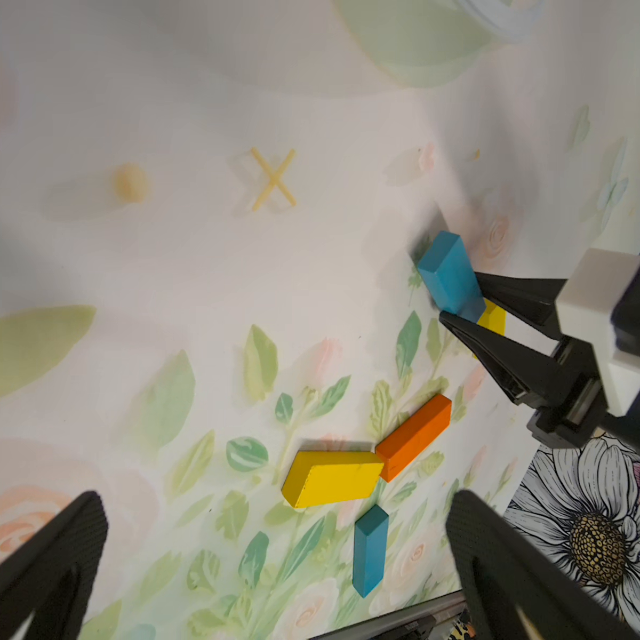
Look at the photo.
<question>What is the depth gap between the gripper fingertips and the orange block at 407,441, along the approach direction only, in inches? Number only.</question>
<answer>5.9</answer>
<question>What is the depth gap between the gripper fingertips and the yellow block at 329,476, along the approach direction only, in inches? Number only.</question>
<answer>4.0</answer>
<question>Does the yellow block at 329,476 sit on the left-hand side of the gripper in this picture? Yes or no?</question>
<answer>no</answer>
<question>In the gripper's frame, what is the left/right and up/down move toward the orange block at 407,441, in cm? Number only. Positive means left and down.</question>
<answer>[-10.2, 13.1]</answer>
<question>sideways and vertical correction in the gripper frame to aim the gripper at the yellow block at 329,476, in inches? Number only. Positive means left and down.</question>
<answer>[-1.2, 4.4]</answer>
